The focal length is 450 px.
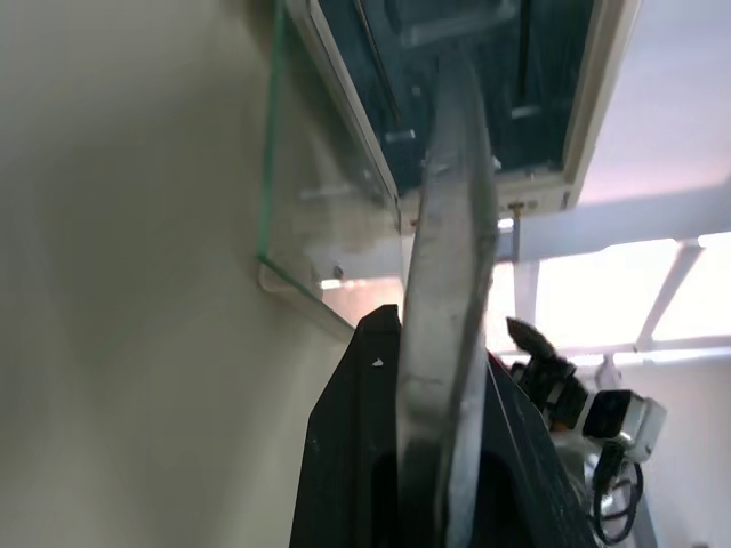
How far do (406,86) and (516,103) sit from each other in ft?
0.250

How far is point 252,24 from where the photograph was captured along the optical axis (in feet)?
0.761

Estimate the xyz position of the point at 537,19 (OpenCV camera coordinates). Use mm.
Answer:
(91, -136, 237)

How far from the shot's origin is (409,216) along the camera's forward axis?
0.411m

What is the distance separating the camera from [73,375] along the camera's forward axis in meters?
0.110

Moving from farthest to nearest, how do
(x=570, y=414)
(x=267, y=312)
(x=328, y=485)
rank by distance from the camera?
(x=570, y=414) → (x=267, y=312) → (x=328, y=485)

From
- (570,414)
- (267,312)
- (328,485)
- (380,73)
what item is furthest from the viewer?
(570,414)

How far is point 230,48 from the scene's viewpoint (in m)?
0.206

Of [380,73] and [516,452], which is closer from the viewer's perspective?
[516,452]

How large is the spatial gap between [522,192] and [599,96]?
12.1 centimetres

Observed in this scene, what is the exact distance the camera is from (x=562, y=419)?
1.191 feet

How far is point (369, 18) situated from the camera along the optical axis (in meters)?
0.241

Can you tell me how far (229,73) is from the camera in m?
0.203

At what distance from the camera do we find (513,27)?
244mm

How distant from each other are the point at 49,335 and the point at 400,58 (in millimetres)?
238

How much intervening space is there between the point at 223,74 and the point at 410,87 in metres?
0.136

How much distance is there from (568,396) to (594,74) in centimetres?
24.6

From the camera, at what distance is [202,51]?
0.602 ft

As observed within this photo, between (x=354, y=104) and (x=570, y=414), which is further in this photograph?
(x=570, y=414)

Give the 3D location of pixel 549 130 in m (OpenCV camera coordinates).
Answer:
(0.131, -0.103, 0.318)

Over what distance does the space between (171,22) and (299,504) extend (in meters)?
0.175

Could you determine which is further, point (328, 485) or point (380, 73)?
point (380, 73)

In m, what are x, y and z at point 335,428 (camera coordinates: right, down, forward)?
(-0.004, 0.023, 0.066)
